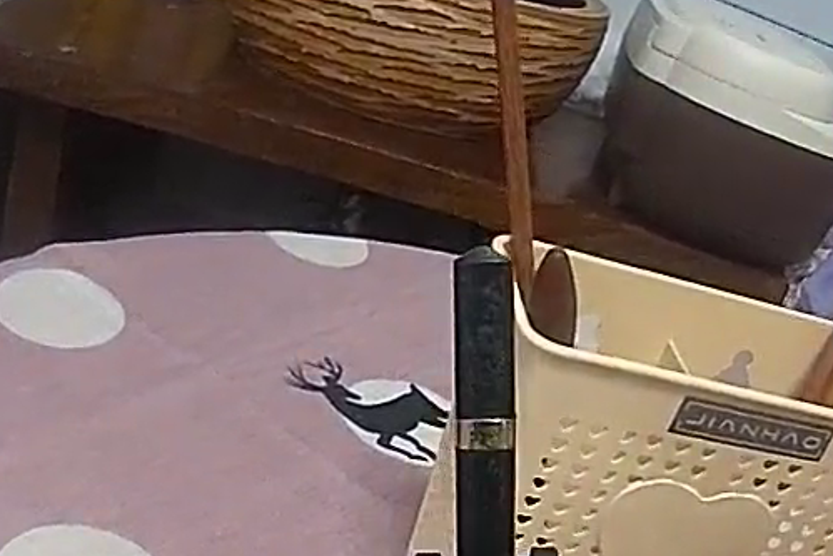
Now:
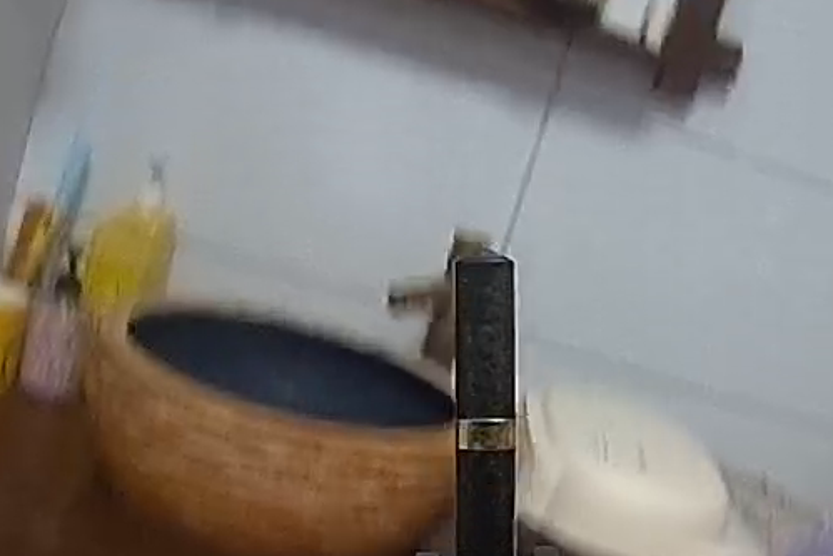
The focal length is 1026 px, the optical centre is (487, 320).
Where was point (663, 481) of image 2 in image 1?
[781, 57]
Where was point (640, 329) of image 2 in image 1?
out of view
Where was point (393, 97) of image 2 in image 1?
out of view
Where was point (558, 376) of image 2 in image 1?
out of view
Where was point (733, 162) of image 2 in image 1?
out of view
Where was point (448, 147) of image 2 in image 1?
out of view
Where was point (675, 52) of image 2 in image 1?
out of view
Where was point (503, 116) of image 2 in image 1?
out of view
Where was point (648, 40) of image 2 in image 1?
out of view
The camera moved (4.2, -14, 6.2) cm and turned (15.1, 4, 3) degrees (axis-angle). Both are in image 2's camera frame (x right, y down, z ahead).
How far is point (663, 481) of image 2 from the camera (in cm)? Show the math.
In image 1: (781, 57)
Lens distortion: too large to triangulate
Depth by eye ≈ 80.4 cm
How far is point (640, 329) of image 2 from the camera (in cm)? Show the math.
In image 1: out of view, so can't triangulate
Depth by eye ≈ 126.4 cm
